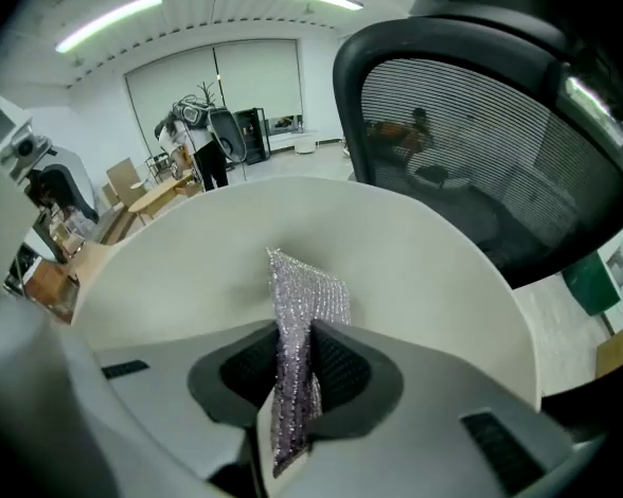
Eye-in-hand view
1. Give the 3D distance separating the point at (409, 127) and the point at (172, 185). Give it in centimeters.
219.8cm
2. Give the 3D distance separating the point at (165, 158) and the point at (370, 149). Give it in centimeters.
391.1cm
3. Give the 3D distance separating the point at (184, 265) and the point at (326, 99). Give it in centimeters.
437.8cm
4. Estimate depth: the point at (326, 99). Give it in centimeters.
280.5cm
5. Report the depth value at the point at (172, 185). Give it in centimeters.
138.8cm
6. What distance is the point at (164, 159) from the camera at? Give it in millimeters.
2161mm
